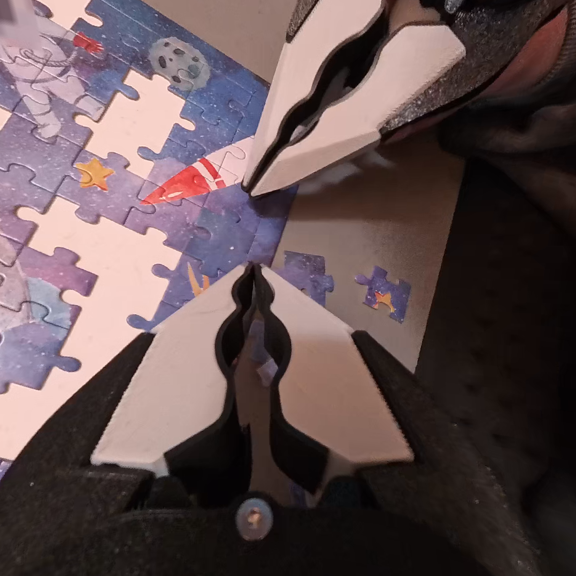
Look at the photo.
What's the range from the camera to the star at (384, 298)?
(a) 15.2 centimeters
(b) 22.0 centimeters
b
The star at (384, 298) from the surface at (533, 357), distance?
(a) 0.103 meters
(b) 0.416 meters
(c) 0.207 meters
a
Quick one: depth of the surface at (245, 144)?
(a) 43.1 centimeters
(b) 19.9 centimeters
b
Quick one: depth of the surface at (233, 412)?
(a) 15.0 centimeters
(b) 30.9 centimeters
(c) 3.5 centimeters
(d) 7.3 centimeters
d
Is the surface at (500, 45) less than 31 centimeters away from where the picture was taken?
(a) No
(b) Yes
b
